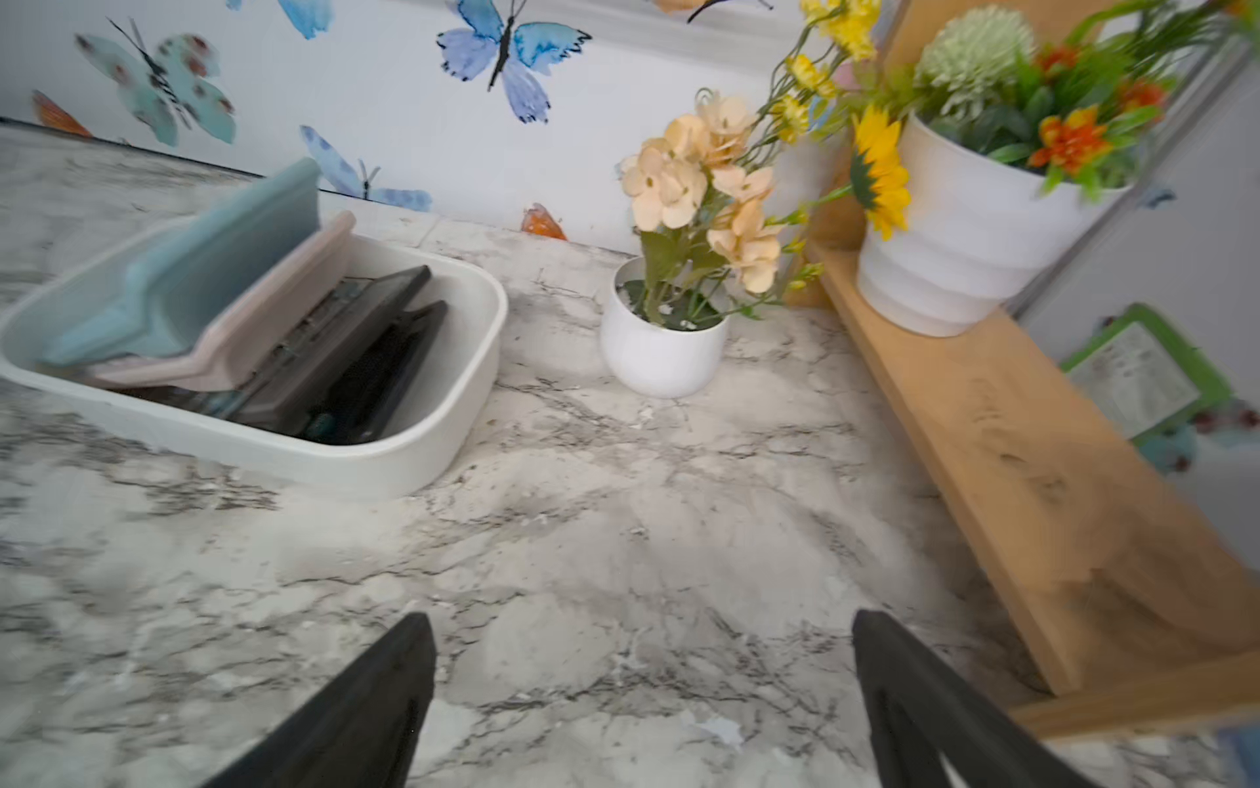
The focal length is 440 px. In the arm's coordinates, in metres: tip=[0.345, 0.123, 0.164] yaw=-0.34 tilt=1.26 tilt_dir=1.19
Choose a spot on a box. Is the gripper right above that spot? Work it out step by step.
Box: at (382, 464)
Where the gripper would land: (582, 763)
Offset right in the image ≈ -0.117 m
Offset up in the image ≈ 0.104 m
Image right, in the arm's axes = (cos(yaw), sin(yaw)) = (cos(-0.34), sin(-0.34)) = (0.943, -0.333)
Image up, in the arm's axes = (-sin(yaw), cos(yaw)) = (0.333, 0.943)
Move = offset right × image right + offset up × image up = -0.117 × (0.943, -0.333) + 0.104 × (0.333, 0.943) = (-0.076, 0.137) m
Target = tip + move = (0.345, 0.123) + (-0.076, 0.137) = (0.269, 0.260) m
Distance to move = √((-0.076)² + 0.137²) = 0.157 m
Lined up (within 0.02 m)? 0.157 ≥ 0.02, so no
